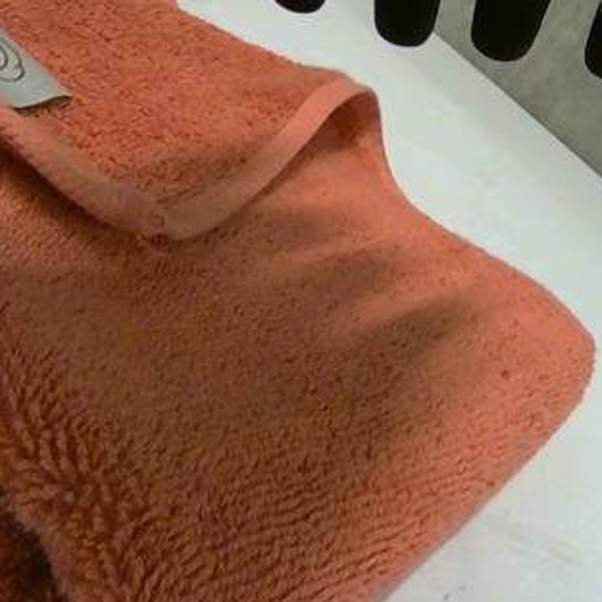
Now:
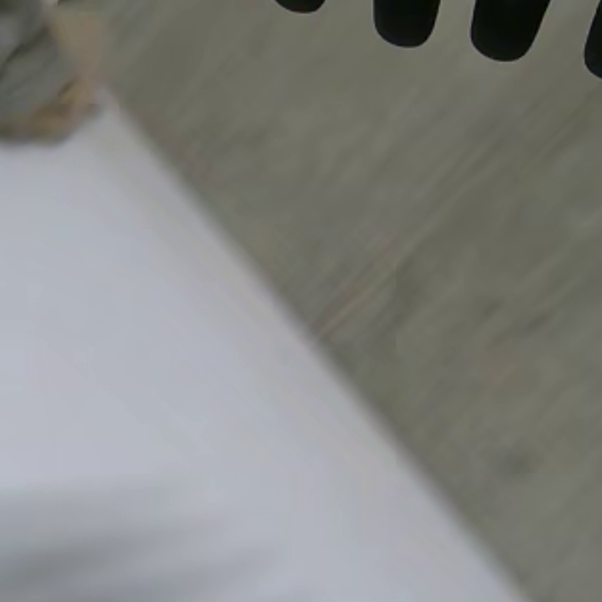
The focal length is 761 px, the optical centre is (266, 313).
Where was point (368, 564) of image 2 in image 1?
out of view
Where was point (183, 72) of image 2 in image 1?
out of view
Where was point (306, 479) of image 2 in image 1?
[544, 215]
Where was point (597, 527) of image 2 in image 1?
out of view
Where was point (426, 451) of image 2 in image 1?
out of view
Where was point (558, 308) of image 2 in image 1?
out of view
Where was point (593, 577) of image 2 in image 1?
out of view
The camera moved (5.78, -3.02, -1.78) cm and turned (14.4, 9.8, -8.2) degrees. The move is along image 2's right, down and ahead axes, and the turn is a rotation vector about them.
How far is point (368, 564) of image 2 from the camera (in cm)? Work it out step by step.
Match in image 1: out of view, so can't triangulate
Depth by eye ≈ 45.5 cm
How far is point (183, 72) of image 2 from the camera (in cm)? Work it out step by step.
Match in image 1: out of view, so can't triangulate
Depth by eye ≈ 86.9 cm
